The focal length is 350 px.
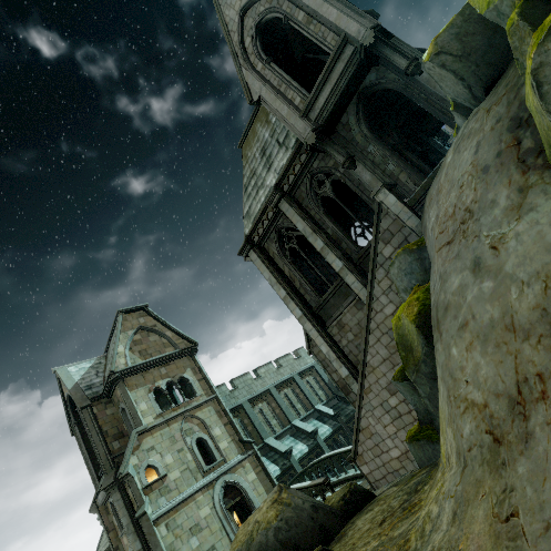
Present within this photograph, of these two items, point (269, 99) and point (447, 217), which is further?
point (269, 99)

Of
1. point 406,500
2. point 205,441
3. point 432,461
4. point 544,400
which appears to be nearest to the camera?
point 544,400

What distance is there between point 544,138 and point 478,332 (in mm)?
2561

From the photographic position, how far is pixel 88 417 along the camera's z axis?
22.6 m

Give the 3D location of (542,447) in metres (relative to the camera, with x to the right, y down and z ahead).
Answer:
(2.45, 1.58, 3.29)

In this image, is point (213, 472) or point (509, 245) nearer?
point (509, 245)

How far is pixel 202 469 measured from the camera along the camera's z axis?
21609 mm

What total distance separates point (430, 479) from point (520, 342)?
151 inches

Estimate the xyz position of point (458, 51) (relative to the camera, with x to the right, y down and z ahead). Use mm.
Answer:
(3675, -4503, 7247)

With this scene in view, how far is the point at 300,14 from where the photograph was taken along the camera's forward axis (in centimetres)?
1416

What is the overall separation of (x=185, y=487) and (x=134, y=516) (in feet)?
10.4

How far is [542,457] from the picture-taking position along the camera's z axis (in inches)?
127

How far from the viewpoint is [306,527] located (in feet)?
25.2

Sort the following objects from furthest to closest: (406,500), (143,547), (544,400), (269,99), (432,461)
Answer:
1. (143,547)
2. (269,99)
3. (432,461)
4. (406,500)
5. (544,400)

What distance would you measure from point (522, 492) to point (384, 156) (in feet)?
41.4

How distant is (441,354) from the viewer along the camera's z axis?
18.1 feet

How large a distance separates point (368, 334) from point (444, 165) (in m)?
6.07

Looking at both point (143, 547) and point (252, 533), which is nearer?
point (252, 533)

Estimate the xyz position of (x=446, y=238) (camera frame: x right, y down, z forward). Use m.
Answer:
(3.24, -0.70, 6.81)

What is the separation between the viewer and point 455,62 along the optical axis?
7.37 m

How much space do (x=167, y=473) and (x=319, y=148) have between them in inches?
769

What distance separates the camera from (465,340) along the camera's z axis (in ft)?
16.5

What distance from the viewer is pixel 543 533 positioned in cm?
285
